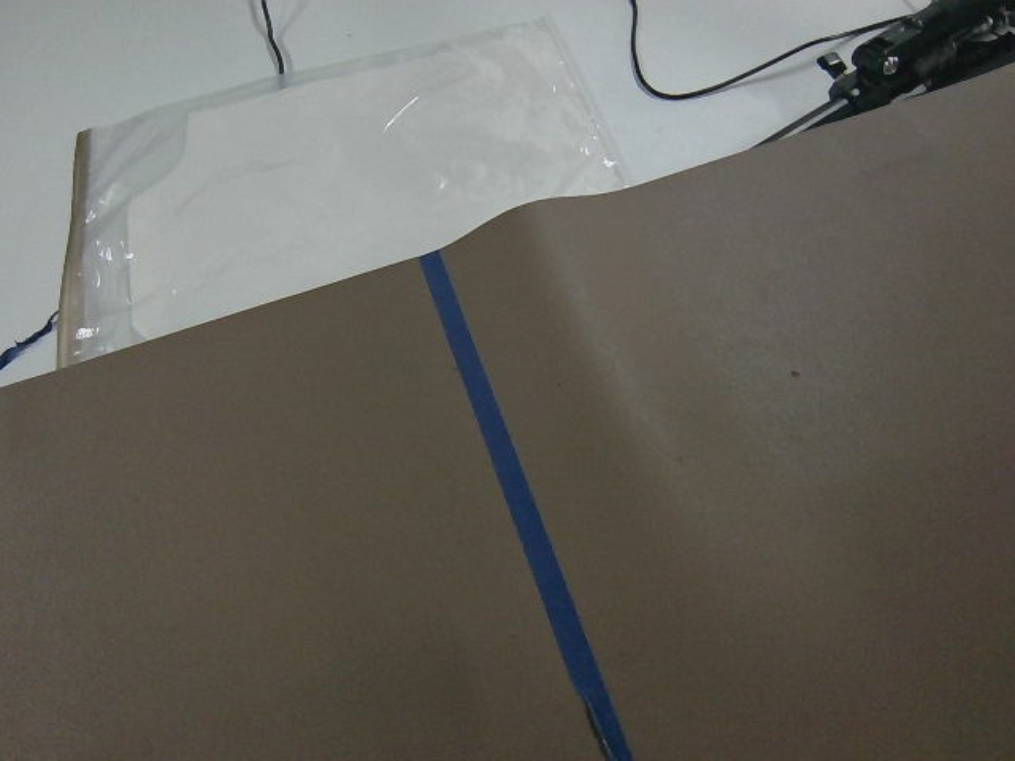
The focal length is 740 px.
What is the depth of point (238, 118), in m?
0.550
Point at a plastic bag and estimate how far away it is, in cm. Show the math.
Position in the image: (256, 194)
Endpoints: (69, 250), (581, 90)
Span in pixels = sqrt((581 - 69)^2 + (250 - 90)^2) = 536 px
Real span: about 37.5 cm
Depth = focal length * real span / span in pixels = 740 * 37.5 / 536 = 51.8 cm
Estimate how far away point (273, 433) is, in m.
0.305
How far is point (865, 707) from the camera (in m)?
0.238
